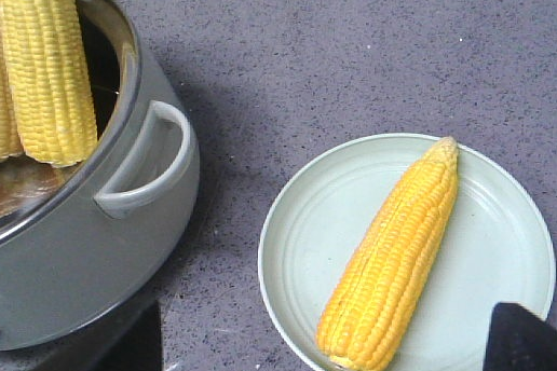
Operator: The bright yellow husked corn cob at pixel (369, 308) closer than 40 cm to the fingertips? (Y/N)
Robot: Y
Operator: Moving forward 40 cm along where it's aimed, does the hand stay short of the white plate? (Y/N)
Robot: N
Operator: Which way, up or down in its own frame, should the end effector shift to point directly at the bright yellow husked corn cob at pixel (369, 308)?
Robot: down
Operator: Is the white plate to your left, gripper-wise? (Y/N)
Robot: N
